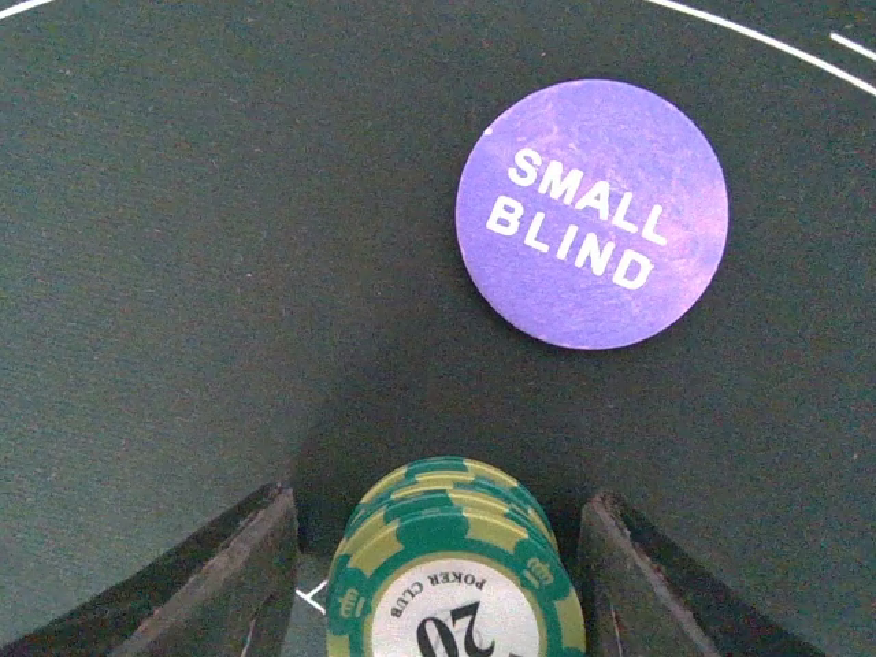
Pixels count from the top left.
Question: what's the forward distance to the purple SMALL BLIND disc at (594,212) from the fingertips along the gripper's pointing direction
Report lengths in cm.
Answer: 2.0 cm

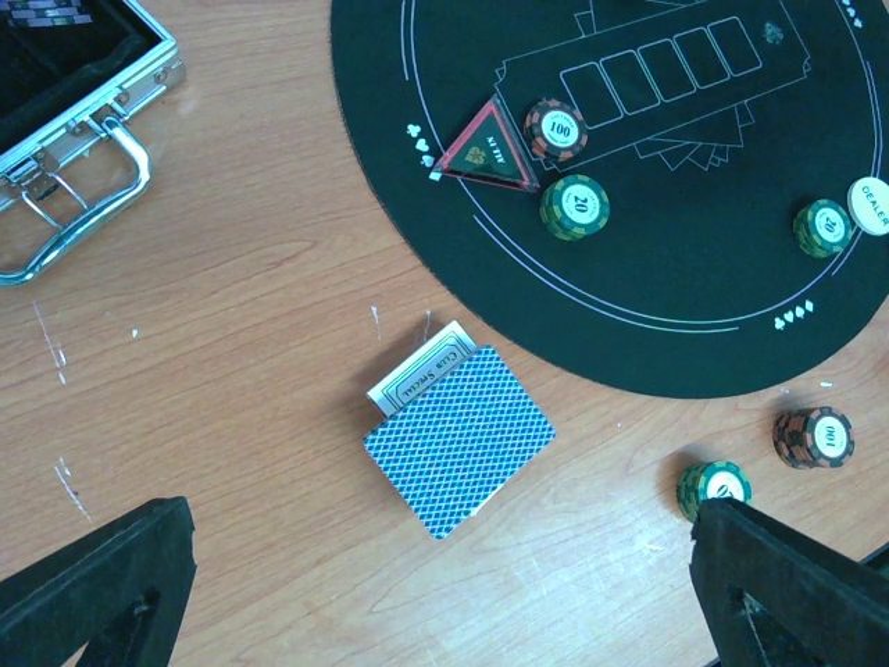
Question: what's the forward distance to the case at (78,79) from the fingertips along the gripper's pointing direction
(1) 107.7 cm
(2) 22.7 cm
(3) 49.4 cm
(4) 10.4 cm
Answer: 2

